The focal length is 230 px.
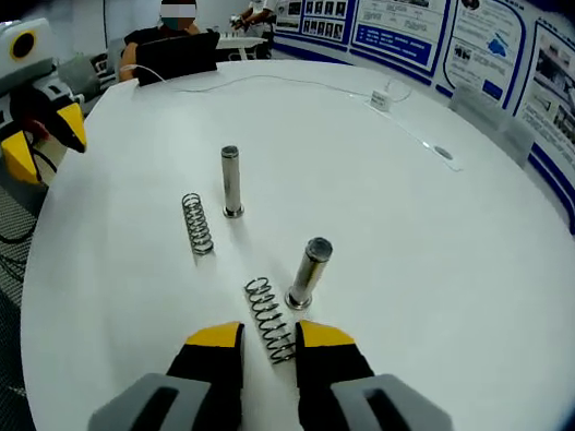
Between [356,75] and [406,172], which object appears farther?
[356,75]

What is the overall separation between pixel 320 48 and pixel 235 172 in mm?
3510

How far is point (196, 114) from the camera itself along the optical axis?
311mm

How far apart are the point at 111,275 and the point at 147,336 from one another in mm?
56

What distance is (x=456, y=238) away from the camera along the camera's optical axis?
0.20 m

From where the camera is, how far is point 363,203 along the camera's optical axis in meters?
0.21

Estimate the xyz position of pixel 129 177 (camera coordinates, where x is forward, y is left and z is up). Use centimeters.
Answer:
(19.8, 16.5, 4.1)

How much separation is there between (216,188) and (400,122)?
389 millimetres

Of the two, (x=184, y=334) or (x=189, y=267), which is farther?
(x=189, y=267)

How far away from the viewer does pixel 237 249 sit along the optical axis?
0.16 metres

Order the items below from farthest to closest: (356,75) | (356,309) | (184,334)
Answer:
(356,75)
(356,309)
(184,334)

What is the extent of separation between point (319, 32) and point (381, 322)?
11.900ft

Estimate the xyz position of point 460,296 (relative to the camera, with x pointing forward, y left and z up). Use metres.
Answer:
(0.148, -0.151, -0.069)

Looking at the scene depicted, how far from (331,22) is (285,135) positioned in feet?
10.57

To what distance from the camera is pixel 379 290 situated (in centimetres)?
14.9

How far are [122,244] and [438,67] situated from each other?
2413 mm

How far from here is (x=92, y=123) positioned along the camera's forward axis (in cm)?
29.3

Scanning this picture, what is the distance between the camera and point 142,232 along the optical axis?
156 millimetres

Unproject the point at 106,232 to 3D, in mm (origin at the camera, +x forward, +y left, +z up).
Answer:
(149, 151, -15)

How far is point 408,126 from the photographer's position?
1.286 feet

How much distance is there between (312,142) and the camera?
27.8cm

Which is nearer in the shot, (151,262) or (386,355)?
(386,355)

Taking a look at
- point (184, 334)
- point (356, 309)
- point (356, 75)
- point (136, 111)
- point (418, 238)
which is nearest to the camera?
point (184, 334)
